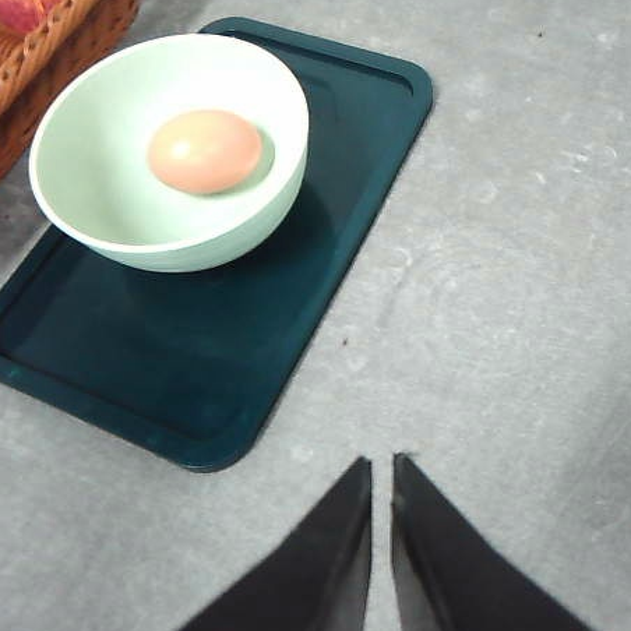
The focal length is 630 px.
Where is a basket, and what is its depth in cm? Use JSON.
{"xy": [6, 90], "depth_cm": 31.5}
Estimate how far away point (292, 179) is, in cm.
29.4
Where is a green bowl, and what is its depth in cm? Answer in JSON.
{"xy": [105, 222], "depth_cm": 31.8}
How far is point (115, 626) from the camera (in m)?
0.270
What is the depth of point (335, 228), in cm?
34.5
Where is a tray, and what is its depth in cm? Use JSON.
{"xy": [328, 229], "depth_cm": 34.4}
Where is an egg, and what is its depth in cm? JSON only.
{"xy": [204, 151], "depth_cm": 32.7}
